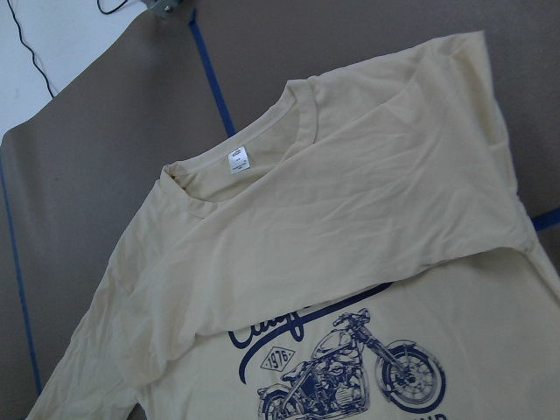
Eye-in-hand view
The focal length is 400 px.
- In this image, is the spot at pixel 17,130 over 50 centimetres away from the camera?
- Yes.
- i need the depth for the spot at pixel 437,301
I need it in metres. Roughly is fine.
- 0.31 metres.
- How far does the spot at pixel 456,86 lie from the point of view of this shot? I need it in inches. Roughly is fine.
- 12 inches.
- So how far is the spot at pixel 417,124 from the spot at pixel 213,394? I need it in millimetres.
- 320 millimetres.
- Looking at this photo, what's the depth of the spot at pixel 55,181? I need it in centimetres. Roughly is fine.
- 56 centimetres.
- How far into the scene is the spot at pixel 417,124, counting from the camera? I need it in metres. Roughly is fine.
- 0.33 metres.
